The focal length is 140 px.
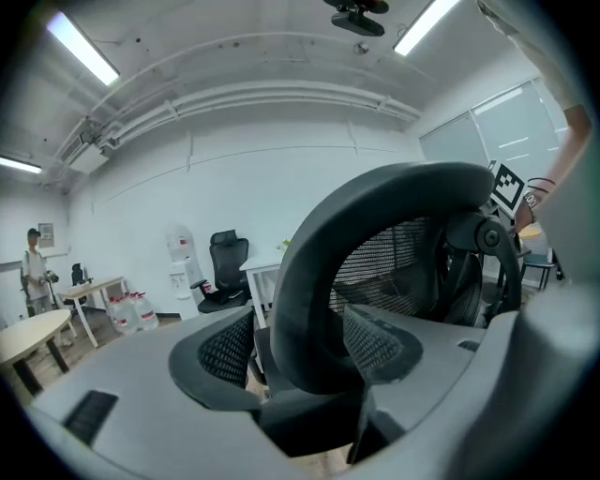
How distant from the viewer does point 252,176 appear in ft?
6.54

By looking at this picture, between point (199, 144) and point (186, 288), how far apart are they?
2.29m

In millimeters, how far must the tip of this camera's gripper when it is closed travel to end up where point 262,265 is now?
1367

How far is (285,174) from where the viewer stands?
2.08 meters

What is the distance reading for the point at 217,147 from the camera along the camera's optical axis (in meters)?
1.89

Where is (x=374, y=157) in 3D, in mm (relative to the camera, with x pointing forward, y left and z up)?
(2354, -1420, 1543)

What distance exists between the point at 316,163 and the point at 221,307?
238.8cm

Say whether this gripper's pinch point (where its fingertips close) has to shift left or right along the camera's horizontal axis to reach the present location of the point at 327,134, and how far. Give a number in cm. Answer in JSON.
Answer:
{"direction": "right", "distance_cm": 47.1}

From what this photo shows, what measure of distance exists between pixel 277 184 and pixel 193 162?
1472 millimetres

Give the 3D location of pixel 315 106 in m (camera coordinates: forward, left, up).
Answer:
(2.158, -0.281, 2.542)

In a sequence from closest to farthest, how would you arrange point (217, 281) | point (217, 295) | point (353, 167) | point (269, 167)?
point (217, 295), point (217, 281), point (269, 167), point (353, 167)

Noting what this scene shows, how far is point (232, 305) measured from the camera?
1323 millimetres

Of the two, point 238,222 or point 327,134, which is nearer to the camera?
point 238,222

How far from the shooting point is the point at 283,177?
207.1 centimetres

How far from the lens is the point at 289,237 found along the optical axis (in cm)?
209.3

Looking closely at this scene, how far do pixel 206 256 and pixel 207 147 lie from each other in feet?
5.83

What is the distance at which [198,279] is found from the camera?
5.991 ft

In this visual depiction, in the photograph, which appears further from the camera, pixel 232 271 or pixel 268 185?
pixel 268 185

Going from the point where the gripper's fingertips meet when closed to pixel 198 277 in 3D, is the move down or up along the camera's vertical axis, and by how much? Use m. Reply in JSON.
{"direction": "down", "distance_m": 0.542}

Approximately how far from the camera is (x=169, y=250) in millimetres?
1567

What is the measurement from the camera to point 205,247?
1.91 metres

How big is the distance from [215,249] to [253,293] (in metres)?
0.97

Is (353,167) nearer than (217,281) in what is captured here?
No

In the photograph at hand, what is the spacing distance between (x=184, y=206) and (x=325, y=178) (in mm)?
2298

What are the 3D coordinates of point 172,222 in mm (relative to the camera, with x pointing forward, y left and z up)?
(1644, 1871, 220)

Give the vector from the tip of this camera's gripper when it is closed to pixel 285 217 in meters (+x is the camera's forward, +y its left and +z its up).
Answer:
(1.975, 0.237, 0.362)

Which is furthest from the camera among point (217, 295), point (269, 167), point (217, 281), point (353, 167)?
point (353, 167)
